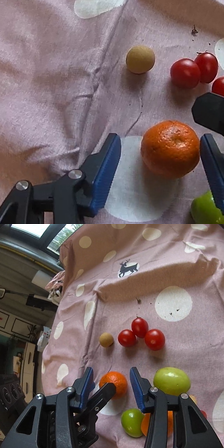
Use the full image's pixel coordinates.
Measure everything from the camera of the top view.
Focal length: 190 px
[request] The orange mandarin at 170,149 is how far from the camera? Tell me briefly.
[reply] The depth is 11.5 cm.
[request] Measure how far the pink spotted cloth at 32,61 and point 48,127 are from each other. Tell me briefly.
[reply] Looks like 7.5 cm.
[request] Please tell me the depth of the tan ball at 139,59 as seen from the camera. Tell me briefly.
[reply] 15.7 cm.
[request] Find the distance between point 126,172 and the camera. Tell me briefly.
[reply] I'd say 13.9 cm.
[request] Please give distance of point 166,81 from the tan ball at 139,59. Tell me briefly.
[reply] Roughly 3.6 cm in a straight line.
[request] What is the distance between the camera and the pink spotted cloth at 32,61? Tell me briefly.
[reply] The pink spotted cloth at 32,61 sits about 16.3 cm away.
